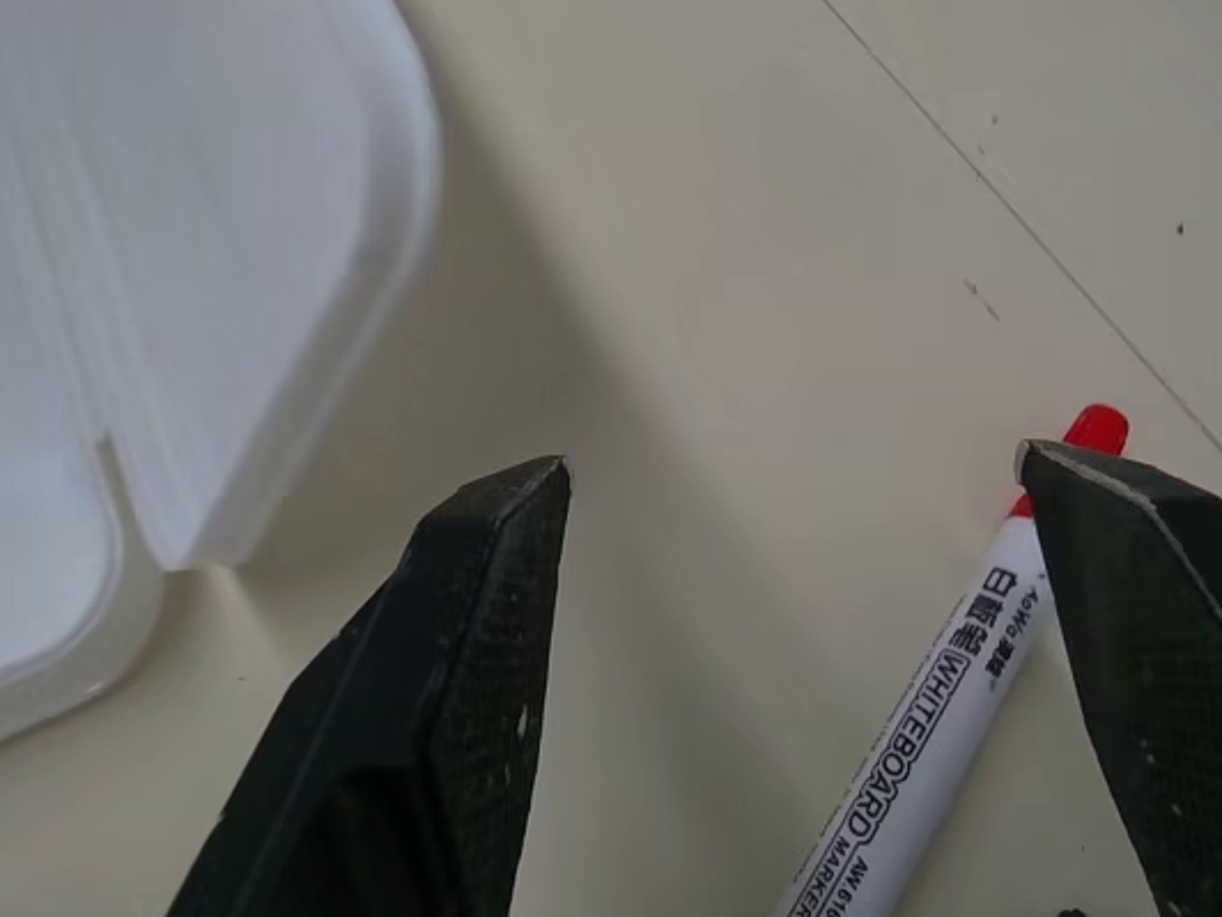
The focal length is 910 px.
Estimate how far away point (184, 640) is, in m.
0.142
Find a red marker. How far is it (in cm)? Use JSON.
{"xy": [945, 720], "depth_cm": 14.1}
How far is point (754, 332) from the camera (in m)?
0.187
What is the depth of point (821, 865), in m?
0.131
